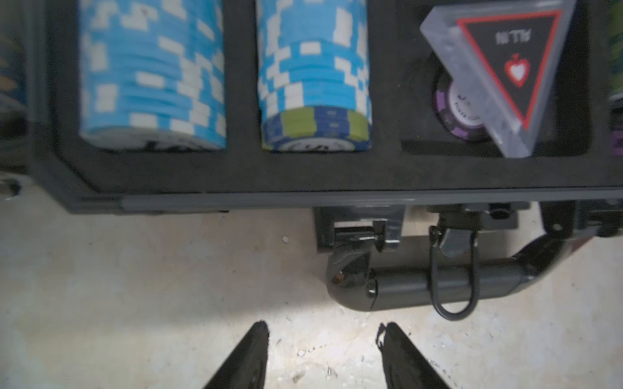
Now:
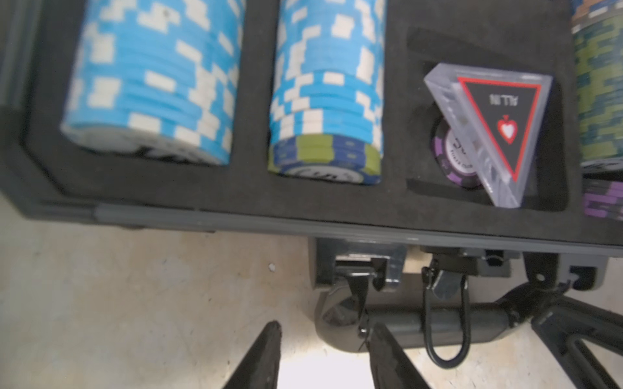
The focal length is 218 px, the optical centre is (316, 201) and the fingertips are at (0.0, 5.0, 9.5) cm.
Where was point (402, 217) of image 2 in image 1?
[398, 179]
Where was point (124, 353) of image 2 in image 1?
[171, 319]
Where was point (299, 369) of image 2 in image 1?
[319, 326]
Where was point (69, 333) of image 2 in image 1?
[126, 305]
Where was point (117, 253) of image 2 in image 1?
[152, 237]
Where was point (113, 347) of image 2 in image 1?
[161, 314]
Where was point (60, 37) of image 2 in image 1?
[65, 50]
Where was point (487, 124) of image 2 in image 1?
[492, 68]
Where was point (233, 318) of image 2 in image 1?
[255, 286]
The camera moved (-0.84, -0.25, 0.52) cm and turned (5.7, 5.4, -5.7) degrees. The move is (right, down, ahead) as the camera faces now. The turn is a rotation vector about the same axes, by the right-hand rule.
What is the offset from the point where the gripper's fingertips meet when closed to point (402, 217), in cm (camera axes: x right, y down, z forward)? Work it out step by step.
Same point in image 1: (398, 179)
Lens distortion: small
Without the rotation = (398, 179) rotated by (-5.7, -5.4, 5.7) degrees = (376, 208)
Parallax in x = 376 - 402 = -26 px
Pixels from centre = 376 - 316 = 60 px
Depth = (focal length * move right - pixels from centre * move ahead) / parallax = (218 * (-0.84) - 60 * 0.52) / (-26) = (-183.12 - 31.2) / (-26) = -214.32 / (-26) = 8.2 cm
Right of the camera = (x - centre x) * depth / focal length = (402 - 316) * 8.2 / 218 = 3.2 cm
Down from the camera = (y - centre y) * depth / focal length = (217 - 201) * 8.2 / 218 = 0.6 cm
Offset = (right, down, depth) - fingertips = (3.2, 0.6, 8.2) - (0.0, 5.0, 9.5) = (3.2, -4.4, -1.3) cm
Would closing now pinch that exact spot? no
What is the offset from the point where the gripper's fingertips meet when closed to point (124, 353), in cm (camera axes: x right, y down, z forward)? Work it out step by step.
Same point in image 1: (171, 319)
Lens distortion: small
Without the rotation = (171, 319) rotated by (-5.7, -5.4, 5.7) degrees = (115, 341)
Parallax in y = 341 - 353 = -12 px
Pixels from centre = 341 - 201 = 140 px
Depth = (focal length * move down - pixels from centre * move ahead) / parallax = (218 * (-0.25) - 140 * 0.52) / (-12) = (-54.5 - 72.8) / (-12) = -127.3 / (-12) = 10.6 cm
Right of the camera: about -9.4 cm
Down from the camera: about 6.9 cm
Offset = (right, down, depth) - fingertips = (-9.4, 6.9, 10.6) - (0.0, 5.0, 9.5) = (-9.4, 1.9, 1.1) cm
Would closing now pinch that exact spot? no
